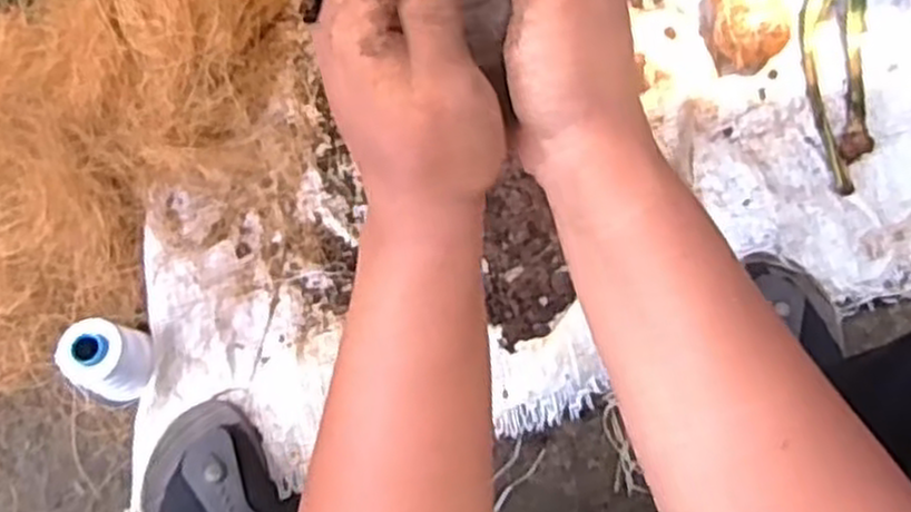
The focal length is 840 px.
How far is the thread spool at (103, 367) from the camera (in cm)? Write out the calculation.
Opposite edges: (53, 361), (154, 361)
True size: about 8.3 cm
Size in pixels = 154 - 53 = 101 px
Depth = focal length * true size / size in pixels = 840 * 8.3 / 101 = 69.0 cm
